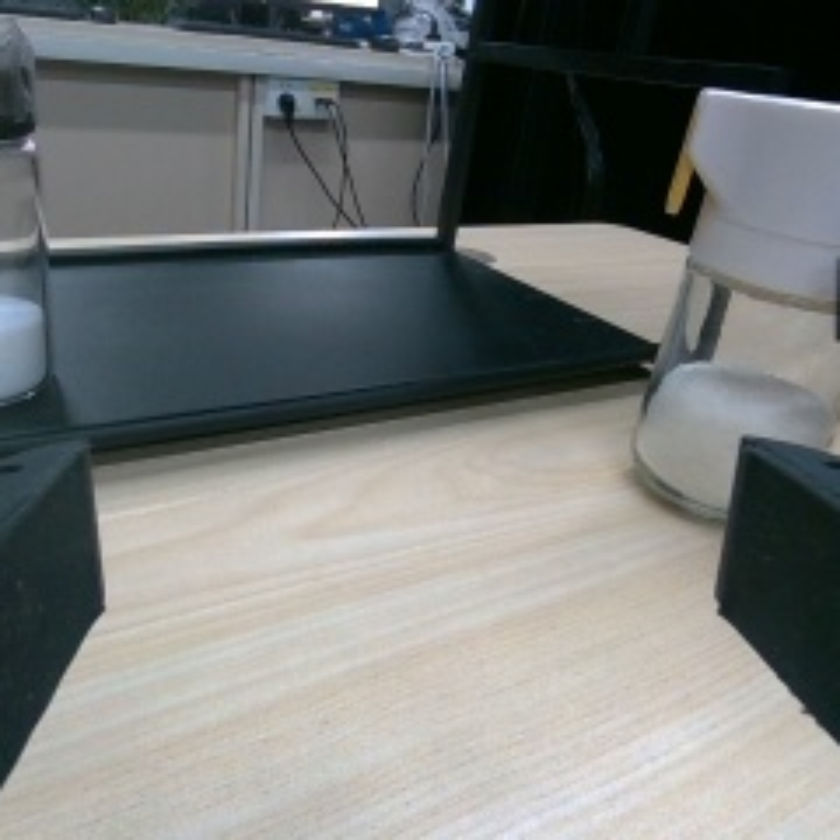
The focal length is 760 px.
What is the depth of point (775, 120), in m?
0.198
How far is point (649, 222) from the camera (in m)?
1.412
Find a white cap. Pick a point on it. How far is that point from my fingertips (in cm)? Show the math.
Where the fingertips would meet: at (414, 470), depth ≈ 11.4 cm
White cap: at (831, 180), depth ≈ 19.5 cm
Forward = object depth - fingertip depth = 19.5 - 11.4 = 8.1 cm
Right of the fingertips ≈ 11.5 cm
Down from the fingertips ≈ -7.0 cm
Distance = sqrt(forward^2 + right^2 + down^2) = sqrt(8.1^2 + 11.5^2 + (-7.0)^2) = 15.7 cm
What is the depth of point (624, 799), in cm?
15.4
